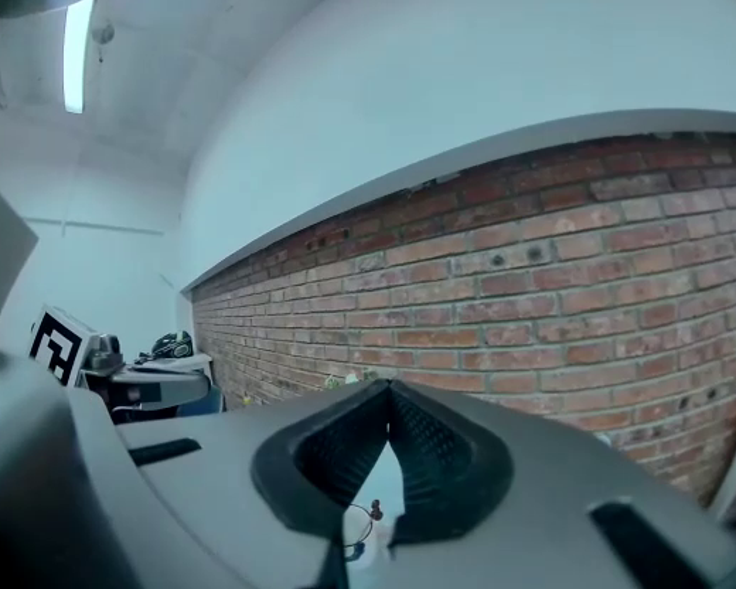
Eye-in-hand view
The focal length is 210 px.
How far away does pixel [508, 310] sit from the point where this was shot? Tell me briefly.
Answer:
Maybe 421 mm.
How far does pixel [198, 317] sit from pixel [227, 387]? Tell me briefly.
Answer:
They're about 938 mm apart.
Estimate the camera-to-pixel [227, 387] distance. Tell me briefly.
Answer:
Maybe 1500 mm.
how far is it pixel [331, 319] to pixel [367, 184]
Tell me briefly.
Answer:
It comes to 460 mm.
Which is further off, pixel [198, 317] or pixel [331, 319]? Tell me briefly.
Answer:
Pixel [198, 317] is more distant.
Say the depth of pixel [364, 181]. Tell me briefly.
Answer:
Depth: 472 mm.
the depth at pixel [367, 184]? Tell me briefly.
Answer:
480 mm.
